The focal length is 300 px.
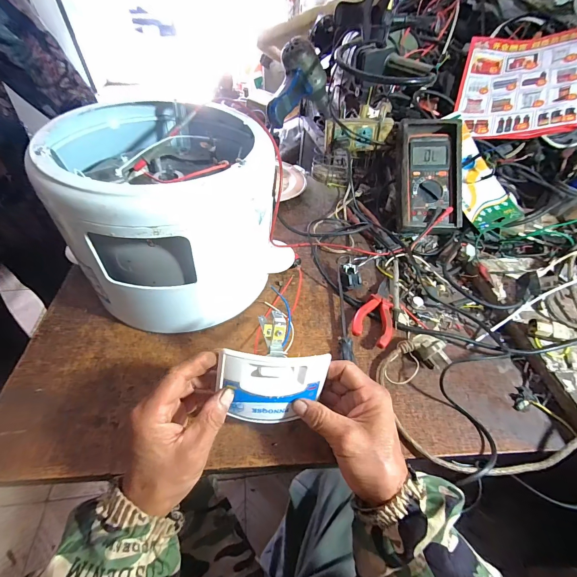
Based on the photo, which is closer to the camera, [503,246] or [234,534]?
[234,534]

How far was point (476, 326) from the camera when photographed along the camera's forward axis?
17.87 inches

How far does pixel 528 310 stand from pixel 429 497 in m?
0.334

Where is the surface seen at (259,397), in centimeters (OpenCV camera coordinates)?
(-2.9, 10.8, 30.2)

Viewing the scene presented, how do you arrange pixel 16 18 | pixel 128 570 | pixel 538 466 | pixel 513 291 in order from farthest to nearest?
pixel 16 18 → pixel 513 291 → pixel 538 466 → pixel 128 570

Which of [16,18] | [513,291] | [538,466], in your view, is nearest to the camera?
[538,466]

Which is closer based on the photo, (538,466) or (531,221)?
(538,466)

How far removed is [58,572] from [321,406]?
23.0 cm

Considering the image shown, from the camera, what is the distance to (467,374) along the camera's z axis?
1.326 ft

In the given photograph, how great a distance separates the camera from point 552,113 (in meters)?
0.578

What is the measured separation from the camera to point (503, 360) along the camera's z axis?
419 mm

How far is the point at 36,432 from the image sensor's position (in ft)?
1.054

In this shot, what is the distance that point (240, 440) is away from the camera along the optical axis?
0.330 metres

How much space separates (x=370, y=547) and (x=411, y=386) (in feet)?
0.578

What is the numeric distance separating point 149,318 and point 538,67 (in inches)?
35.43

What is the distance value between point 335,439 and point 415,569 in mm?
115

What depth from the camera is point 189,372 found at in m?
0.277

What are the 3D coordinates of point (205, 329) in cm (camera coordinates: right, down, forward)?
(-11.3, 5.6, 41.6)

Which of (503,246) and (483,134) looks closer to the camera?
(503,246)

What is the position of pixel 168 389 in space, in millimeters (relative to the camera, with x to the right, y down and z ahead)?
(-104, 88, 265)

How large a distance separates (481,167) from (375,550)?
648 mm

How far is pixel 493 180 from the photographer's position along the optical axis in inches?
22.96

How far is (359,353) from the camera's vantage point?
412mm
